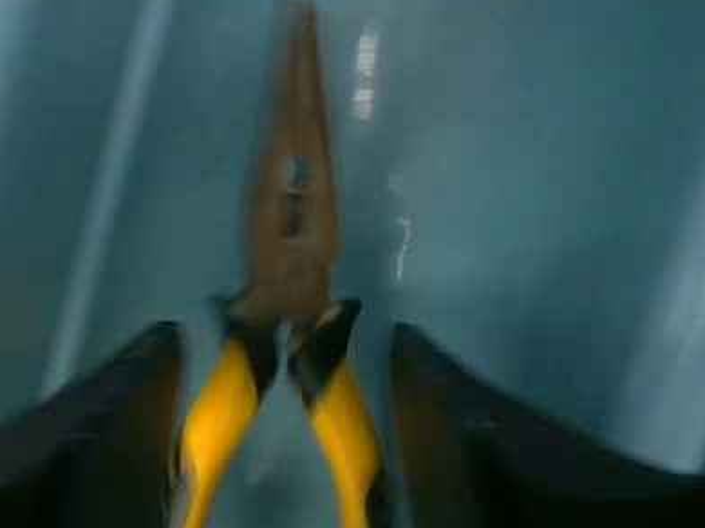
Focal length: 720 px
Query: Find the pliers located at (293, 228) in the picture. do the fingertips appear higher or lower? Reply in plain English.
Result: The fingertips are lower in the picture.
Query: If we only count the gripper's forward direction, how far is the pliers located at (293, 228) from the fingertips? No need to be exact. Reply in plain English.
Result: Depth-wise, along the approach, the pliers located at (293, 228) lies in front of the fingers by 9 millimeters.
